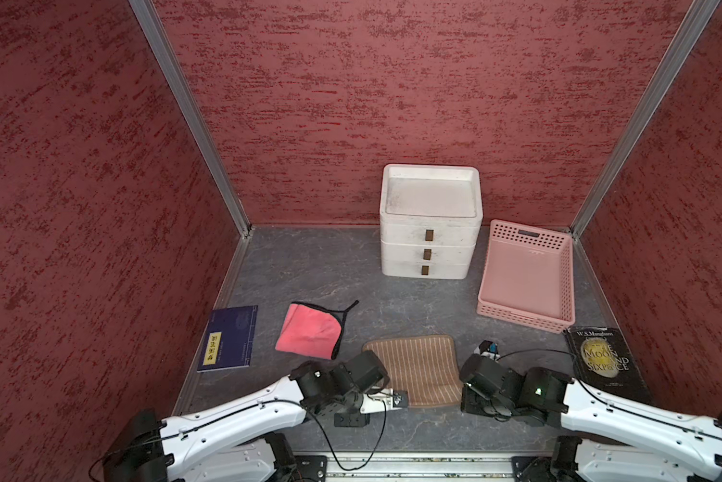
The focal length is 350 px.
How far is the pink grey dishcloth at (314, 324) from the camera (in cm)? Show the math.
Physical size ≈ 16.9 cm
Endpoints: (287, 313), (342, 334)
Apparent size = √((342 - 287)² + (334 - 313)²) = 59 px
Distance = focal length · physical size / apparent size = 350 · 16.9 / 59 = 100.3 cm
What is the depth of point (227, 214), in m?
1.177
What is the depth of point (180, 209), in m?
0.902
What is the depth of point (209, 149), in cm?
100.2
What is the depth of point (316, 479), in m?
0.745
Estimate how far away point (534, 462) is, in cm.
75.3
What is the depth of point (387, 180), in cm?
98.5
